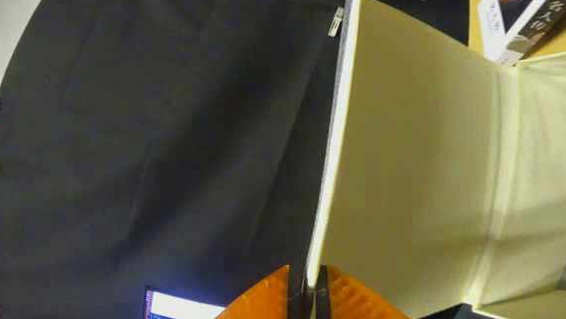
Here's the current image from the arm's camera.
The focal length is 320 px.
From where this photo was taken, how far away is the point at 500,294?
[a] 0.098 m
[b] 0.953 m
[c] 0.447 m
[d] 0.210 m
[d] 0.210 m
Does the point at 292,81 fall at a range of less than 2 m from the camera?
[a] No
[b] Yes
[b] Yes
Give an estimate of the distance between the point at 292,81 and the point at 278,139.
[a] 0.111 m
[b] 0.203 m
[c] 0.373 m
[b] 0.203 m
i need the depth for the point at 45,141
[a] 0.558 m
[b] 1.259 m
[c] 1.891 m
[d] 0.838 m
[d] 0.838 m
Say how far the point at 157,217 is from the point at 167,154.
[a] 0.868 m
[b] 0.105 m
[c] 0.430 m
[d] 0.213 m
[d] 0.213 m
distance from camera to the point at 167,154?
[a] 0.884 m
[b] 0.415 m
[a] 0.884 m
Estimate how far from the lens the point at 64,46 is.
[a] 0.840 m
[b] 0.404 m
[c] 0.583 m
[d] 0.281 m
[a] 0.840 m
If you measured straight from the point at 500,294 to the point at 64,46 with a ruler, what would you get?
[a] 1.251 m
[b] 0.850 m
[a] 1.251 m
